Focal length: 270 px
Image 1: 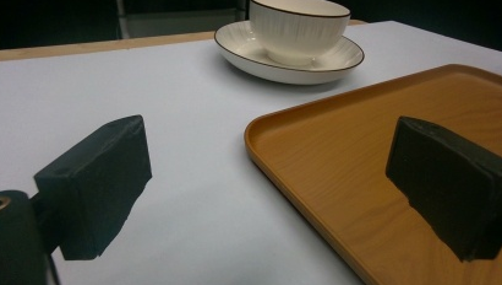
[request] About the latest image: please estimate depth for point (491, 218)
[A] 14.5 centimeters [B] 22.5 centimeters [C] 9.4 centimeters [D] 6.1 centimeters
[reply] D
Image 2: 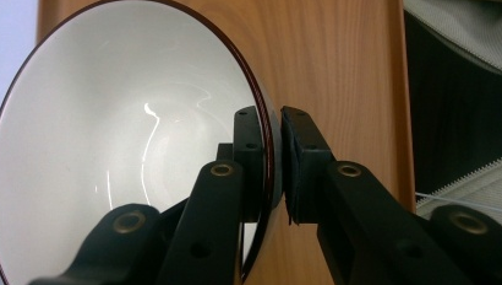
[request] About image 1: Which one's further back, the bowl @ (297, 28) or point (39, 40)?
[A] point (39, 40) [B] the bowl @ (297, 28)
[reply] A
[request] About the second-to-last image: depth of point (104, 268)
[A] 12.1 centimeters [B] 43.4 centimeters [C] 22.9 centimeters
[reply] A
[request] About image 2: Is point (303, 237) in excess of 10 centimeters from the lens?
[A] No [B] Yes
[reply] B
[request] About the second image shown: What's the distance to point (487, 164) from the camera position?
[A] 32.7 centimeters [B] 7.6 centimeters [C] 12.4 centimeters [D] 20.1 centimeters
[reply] D
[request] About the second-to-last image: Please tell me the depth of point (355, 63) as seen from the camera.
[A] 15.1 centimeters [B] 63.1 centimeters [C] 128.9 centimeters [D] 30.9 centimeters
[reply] D
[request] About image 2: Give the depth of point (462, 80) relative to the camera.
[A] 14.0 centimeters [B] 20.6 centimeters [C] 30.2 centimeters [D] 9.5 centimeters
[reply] B
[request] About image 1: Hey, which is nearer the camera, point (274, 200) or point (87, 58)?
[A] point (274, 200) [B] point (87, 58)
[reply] A
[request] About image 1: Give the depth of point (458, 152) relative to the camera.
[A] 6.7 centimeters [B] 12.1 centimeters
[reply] A
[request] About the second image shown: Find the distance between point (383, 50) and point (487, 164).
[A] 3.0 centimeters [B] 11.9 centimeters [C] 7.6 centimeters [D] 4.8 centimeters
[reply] B
